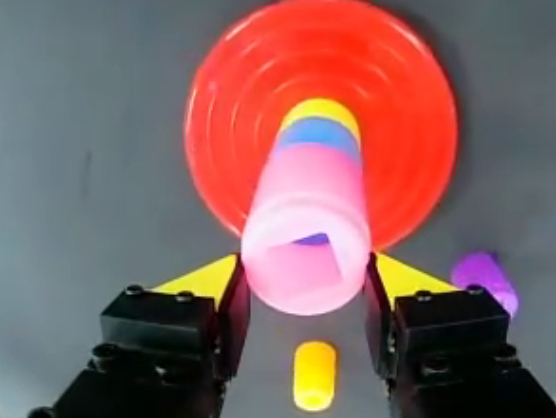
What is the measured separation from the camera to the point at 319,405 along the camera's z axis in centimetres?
26.7

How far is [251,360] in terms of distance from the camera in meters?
0.328

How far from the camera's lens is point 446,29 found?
0.211 meters

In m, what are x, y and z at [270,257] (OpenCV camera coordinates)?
(-0.002, 0.014, 0.115)

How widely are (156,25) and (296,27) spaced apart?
0.099 metres

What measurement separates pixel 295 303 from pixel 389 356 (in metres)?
0.035

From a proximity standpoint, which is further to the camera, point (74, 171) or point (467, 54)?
point (74, 171)

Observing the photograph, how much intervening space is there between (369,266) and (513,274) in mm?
221

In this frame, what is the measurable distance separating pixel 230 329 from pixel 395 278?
0.045 m

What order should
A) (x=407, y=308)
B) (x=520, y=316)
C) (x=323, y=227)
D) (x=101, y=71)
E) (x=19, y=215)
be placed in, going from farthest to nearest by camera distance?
(x=19, y=215) → (x=520, y=316) → (x=101, y=71) → (x=323, y=227) → (x=407, y=308)

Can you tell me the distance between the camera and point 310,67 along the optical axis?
0.211 metres

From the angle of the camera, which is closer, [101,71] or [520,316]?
[101,71]

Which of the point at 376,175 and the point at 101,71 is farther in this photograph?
the point at 101,71

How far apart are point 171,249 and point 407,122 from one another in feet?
0.628

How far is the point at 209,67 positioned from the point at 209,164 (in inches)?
2.31

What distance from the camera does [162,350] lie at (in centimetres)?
8.5

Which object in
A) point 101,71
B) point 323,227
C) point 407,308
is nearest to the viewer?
point 407,308

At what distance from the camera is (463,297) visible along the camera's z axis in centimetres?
8.8

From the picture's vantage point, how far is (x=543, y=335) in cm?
28.7

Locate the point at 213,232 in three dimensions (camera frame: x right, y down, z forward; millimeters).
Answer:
(-46, 18, 285)

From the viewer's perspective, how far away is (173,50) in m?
0.241

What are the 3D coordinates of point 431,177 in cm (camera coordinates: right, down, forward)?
(9.1, -1.6, 22.6)

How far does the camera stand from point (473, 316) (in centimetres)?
7.9
